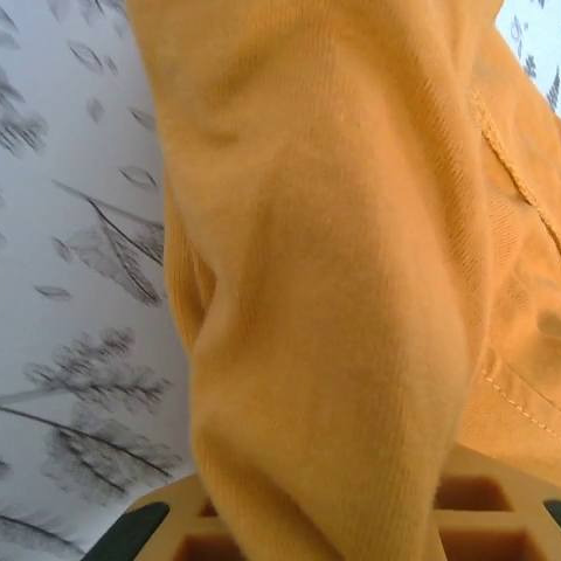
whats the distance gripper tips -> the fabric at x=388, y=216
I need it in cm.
5.3
